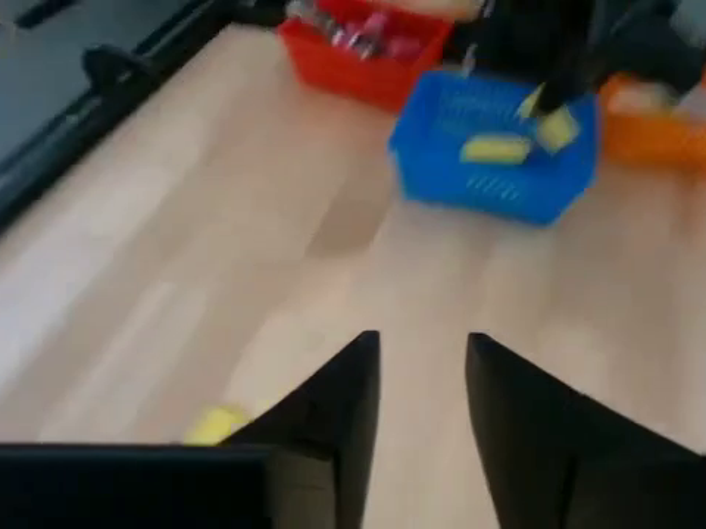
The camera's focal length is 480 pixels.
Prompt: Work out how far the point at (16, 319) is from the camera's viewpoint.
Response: 35.4 centimeters.

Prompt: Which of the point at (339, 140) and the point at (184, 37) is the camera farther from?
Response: The point at (184, 37).

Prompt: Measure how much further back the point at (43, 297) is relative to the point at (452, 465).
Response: 8.3 centimeters.

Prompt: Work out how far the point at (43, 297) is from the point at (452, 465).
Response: 31.8 centimeters.

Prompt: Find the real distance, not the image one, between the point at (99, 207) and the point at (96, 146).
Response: 8.8 centimeters.

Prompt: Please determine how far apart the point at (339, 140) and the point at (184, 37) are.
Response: 26.1 centimeters.

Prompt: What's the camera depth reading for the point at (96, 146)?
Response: 47.4 centimeters.

